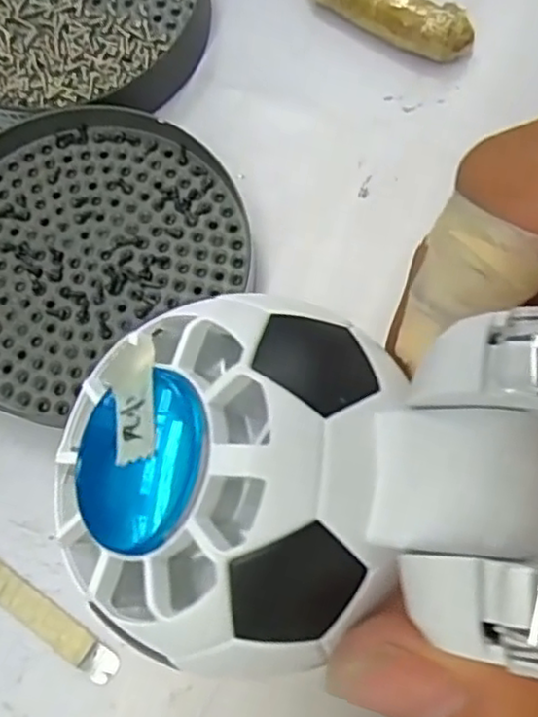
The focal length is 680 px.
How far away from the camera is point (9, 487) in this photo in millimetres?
242

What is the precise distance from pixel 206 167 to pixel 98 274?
0.055m

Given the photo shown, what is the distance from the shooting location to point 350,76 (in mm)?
272

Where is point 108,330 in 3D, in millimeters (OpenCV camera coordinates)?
(-55, -10, 241)

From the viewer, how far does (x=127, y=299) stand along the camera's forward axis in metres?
0.243

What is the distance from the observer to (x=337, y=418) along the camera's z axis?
0.094 meters

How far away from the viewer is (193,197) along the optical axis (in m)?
0.253

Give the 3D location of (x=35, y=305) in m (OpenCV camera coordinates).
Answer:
(-0.081, -0.018, 0.246)

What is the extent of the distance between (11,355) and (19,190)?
0.207ft

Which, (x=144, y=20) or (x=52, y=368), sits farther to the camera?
(x=144, y=20)

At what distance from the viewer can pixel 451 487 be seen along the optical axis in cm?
8.8

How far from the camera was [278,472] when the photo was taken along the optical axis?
90mm

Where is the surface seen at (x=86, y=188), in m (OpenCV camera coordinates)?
(-0.066, -0.062, 0.258)

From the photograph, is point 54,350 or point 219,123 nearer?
point 54,350

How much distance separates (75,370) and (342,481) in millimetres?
166

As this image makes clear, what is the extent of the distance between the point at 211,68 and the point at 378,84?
0.068 metres

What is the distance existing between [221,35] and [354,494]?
0.245 metres

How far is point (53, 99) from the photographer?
26.5 centimetres

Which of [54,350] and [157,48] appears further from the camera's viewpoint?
[157,48]

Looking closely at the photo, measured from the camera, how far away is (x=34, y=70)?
0.885ft

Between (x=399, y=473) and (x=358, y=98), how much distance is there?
0.214 meters
